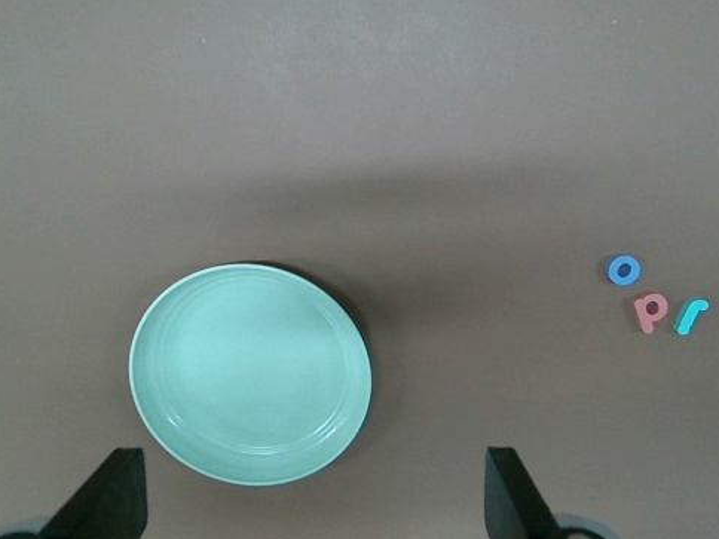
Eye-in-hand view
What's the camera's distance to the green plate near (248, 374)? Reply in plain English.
Measured from the camera, the green plate near (248, 374) is 49.0 cm away.
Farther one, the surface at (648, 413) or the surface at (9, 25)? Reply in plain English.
Checking the surface at (648, 413) against the surface at (9, 25), the farther from the camera turns out to be the surface at (648, 413).
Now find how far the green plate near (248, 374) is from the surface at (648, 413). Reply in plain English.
The distance of the surface at (648, 413) from the green plate near (248, 374) is about 34.4 cm.
